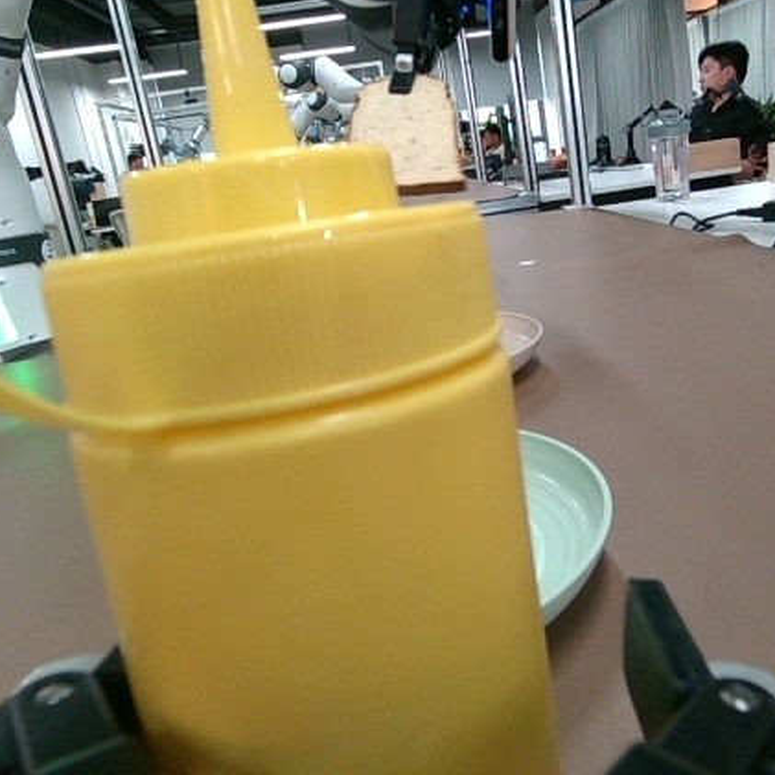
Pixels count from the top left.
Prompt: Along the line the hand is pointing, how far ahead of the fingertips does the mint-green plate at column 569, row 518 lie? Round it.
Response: 14 centimeters.

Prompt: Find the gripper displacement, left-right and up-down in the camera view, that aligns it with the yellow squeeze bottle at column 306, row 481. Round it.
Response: Left by 1 centimeter / up by 5 centimeters.

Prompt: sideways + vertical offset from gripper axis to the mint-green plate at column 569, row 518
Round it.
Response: Move 5 centimeters to the right and 4 centimeters down.

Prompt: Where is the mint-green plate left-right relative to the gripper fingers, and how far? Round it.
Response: Right by 5 centimeters.

